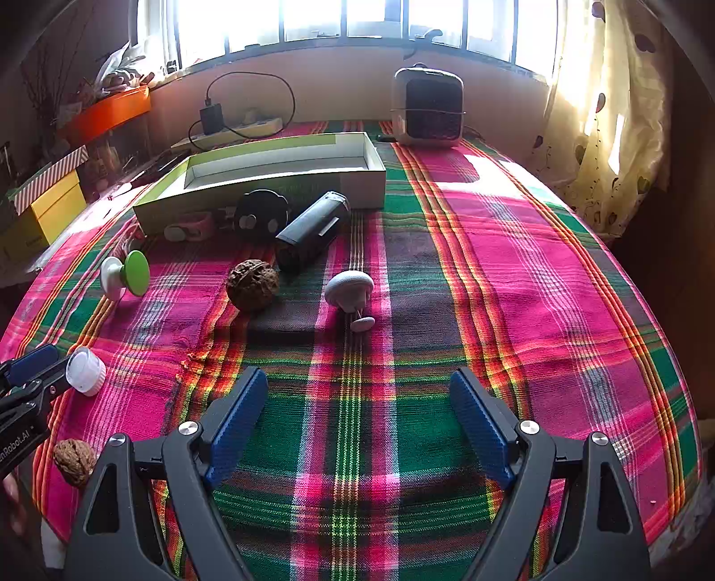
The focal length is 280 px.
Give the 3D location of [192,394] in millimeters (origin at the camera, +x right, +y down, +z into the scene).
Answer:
(-79, 46, 111)

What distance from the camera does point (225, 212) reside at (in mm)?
203

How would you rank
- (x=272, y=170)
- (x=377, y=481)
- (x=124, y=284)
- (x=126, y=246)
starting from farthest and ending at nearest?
(x=272, y=170) > (x=126, y=246) > (x=124, y=284) > (x=377, y=481)

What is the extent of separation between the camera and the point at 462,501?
80mm

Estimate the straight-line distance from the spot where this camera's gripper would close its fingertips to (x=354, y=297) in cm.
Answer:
3.8

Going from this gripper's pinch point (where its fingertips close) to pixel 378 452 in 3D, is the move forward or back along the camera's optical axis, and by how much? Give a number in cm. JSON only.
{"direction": "back", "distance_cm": 3.2}

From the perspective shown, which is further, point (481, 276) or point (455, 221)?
point (455, 221)

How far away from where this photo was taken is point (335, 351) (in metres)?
0.132

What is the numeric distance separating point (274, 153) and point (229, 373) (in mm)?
293

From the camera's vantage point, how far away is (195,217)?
0.641ft

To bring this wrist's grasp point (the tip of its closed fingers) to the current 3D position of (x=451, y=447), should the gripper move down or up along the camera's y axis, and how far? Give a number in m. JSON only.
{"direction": "down", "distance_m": 0.024}

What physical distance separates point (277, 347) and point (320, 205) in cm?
10.1

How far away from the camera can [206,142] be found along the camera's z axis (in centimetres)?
44.8

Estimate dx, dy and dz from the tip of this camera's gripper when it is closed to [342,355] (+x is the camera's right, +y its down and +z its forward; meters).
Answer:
(-0.007, -0.010, 0.001)

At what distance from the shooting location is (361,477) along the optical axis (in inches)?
3.53

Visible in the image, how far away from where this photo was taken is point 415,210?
22.5 centimetres

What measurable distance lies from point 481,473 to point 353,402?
0.063m

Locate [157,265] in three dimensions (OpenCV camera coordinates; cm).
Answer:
(-16.3, -2.8, 18.3)

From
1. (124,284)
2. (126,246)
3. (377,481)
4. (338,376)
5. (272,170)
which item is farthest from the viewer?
(272,170)

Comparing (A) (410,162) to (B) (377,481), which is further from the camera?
(A) (410,162)

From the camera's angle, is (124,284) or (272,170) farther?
(272,170)

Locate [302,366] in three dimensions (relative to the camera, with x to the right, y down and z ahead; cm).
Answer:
(-2.5, 3.1, 12.5)

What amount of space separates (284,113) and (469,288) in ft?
2.021

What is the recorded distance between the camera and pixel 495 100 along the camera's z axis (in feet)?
1.578

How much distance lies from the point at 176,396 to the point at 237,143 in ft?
1.651

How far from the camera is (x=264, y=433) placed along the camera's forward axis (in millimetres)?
102

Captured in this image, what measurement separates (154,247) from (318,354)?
197 mm
